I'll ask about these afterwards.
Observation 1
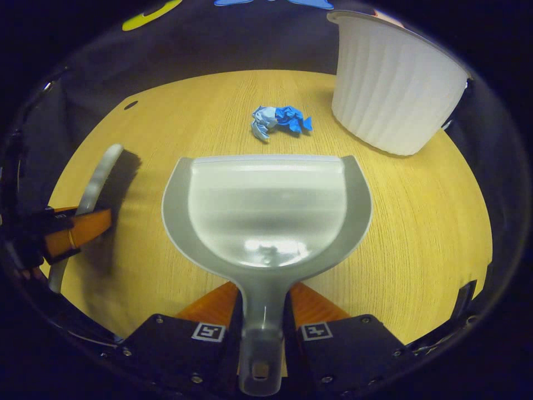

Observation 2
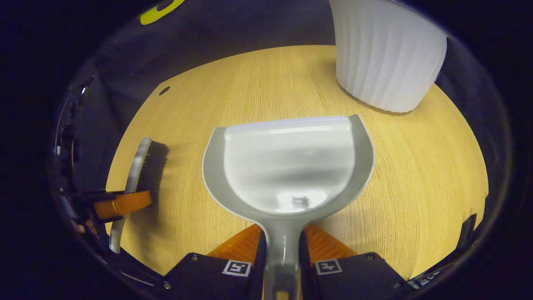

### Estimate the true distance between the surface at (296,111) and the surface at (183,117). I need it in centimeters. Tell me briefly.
Roughly 23.2 cm in a straight line.

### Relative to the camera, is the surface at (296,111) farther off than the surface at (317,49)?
Nope

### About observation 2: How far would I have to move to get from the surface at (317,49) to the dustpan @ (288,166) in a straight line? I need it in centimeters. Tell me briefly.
Roughly 41.7 cm.

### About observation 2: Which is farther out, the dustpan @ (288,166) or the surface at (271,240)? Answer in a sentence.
It's the dustpan @ (288,166).

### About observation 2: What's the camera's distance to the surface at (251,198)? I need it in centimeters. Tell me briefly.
Roughly 16.7 cm from the viewpoint.

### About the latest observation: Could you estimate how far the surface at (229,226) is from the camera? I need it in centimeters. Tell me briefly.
Approximately 15.5 cm.

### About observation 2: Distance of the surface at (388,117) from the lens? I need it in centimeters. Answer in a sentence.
It's 18.2 cm away.

